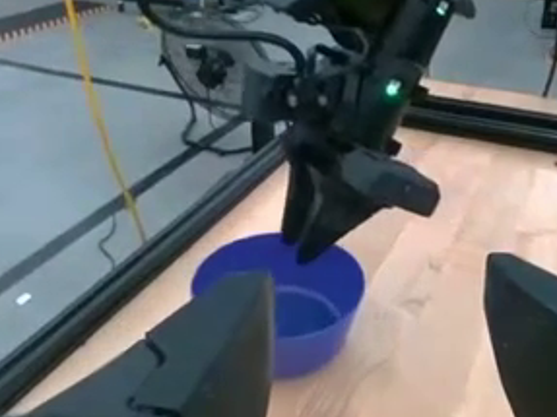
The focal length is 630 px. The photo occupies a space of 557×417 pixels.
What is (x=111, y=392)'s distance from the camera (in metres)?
0.065

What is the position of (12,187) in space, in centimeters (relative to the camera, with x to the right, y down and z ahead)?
(-106.3, -9.0, 258.2)

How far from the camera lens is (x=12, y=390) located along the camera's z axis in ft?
1.358

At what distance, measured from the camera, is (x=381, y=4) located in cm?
38.3

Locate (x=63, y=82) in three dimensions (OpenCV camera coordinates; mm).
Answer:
(-1221, -723, 3608)

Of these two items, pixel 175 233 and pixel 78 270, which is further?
pixel 78 270

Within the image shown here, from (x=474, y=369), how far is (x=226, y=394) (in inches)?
15.37

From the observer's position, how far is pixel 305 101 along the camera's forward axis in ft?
1.298

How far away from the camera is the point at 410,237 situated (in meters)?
0.570

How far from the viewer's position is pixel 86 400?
2.50 inches

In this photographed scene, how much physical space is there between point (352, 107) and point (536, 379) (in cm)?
33.2

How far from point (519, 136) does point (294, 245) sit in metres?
0.378

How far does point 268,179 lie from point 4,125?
2.822 m

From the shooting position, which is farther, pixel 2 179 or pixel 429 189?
pixel 2 179

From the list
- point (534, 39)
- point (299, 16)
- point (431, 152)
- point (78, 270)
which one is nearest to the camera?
point (299, 16)

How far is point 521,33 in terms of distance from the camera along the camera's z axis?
4145 millimetres

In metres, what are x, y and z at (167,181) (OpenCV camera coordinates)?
(-0.445, -0.114, 2.583)

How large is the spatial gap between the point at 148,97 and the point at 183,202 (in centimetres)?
116.3

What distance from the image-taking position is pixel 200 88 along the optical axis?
9.548 ft

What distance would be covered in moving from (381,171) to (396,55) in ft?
0.288

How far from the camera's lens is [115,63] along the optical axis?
3923 millimetres

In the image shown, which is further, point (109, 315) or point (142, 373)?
point (109, 315)

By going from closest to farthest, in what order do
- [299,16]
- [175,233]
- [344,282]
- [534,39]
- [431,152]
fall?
[299,16], [344,282], [175,233], [431,152], [534,39]
